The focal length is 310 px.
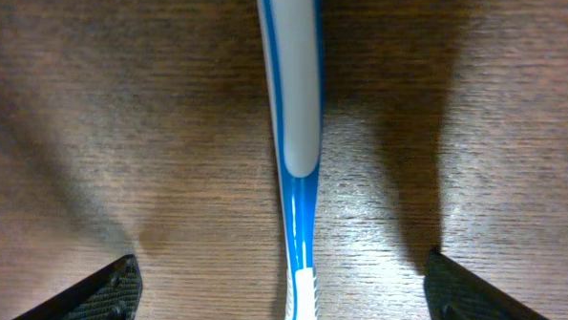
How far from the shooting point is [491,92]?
0.069 m

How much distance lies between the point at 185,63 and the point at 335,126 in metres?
0.036

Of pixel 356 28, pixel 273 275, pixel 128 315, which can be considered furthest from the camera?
pixel 273 275

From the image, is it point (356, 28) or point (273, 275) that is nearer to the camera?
point (356, 28)

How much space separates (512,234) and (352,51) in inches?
2.95

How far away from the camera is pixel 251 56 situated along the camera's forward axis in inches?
2.54

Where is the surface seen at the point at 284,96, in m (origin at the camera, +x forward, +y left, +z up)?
(0.055, 0.000, 0.011)

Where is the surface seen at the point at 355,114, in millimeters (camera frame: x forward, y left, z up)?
(71, -16, 10)

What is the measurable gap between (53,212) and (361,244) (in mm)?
93

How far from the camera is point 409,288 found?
107 mm

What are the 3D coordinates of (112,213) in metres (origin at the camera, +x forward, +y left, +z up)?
(0.089, 0.050, -0.016)

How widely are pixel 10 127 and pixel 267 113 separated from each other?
6.4 cm

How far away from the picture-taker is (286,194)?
7.0 centimetres

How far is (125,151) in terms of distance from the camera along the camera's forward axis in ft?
0.254

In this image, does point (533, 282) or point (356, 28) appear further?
point (533, 282)

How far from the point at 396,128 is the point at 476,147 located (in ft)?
0.070

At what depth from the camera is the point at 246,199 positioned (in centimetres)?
8.6

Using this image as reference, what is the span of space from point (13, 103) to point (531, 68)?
0.116 metres

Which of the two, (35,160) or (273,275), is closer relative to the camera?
(35,160)

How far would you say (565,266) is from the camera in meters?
0.100

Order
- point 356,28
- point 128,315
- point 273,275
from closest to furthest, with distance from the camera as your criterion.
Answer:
point 356,28, point 128,315, point 273,275

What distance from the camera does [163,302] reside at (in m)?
0.114

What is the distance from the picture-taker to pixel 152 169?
80 mm
